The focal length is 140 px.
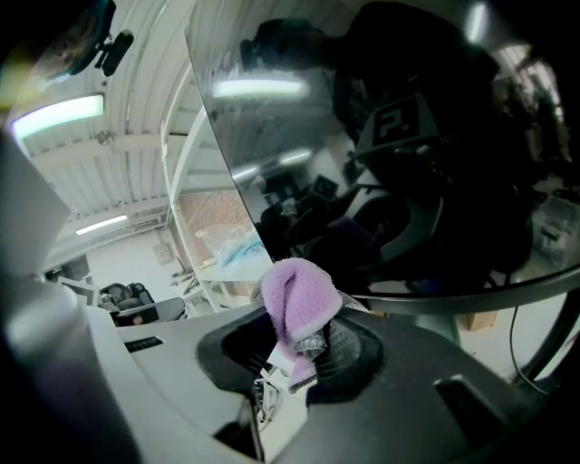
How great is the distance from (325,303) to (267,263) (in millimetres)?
171

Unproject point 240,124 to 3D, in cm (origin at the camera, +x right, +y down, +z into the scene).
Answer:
(-4.8, -9.8, 10.1)

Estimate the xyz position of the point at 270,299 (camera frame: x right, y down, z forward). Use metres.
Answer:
(-0.015, 0.043, 0.082)

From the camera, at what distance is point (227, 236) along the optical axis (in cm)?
36.3

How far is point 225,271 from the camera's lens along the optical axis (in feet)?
1.146

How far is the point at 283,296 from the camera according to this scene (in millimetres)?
83

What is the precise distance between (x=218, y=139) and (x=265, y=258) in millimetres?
190

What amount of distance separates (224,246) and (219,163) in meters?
0.423

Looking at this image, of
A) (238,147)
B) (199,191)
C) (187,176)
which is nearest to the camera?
(238,147)

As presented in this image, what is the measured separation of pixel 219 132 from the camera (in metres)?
0.120

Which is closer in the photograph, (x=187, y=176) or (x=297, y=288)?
(x=297, y=288)

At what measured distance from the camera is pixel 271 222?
12.6 cm

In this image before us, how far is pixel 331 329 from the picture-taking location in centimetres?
7.7

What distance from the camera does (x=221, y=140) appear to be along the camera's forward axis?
0.403ft

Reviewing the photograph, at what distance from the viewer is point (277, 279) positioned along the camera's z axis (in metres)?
0.085

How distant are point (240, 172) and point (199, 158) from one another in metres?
0.492

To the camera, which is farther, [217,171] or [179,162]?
[217,171]

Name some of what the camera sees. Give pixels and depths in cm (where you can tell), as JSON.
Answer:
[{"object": "folded lilac cloth", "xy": [298, 294], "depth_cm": 8.1}, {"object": "TV screen", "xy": [381, 109]}]
